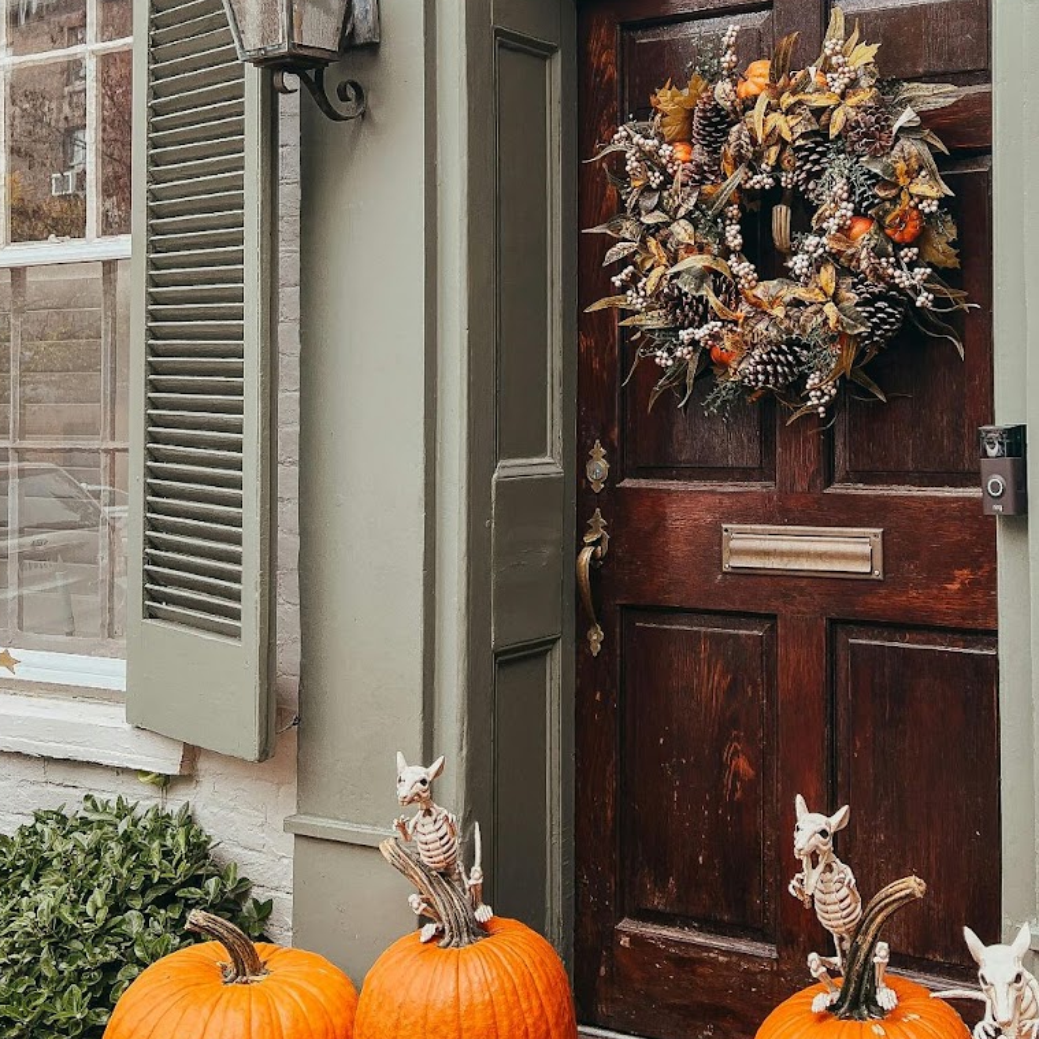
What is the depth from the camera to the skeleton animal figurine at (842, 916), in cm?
255.3
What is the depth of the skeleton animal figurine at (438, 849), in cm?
286.7
